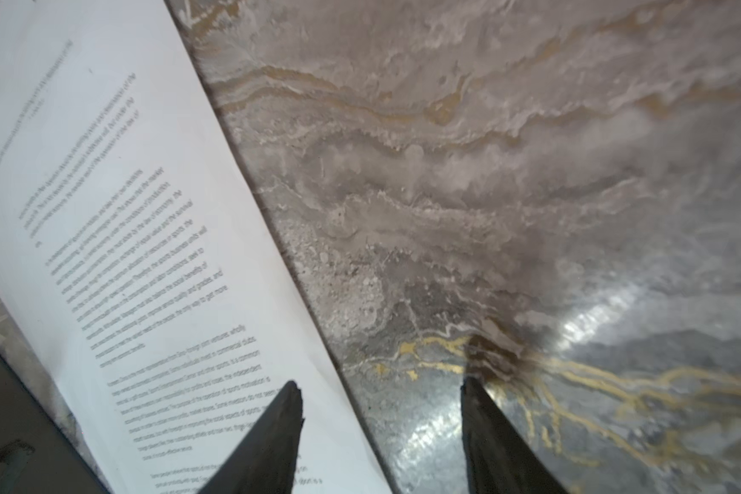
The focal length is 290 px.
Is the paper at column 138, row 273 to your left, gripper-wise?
Yes.

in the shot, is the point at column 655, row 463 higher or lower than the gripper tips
Lower.

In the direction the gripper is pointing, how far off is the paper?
7.0 centimeters.

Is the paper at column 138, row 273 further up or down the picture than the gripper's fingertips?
Up.

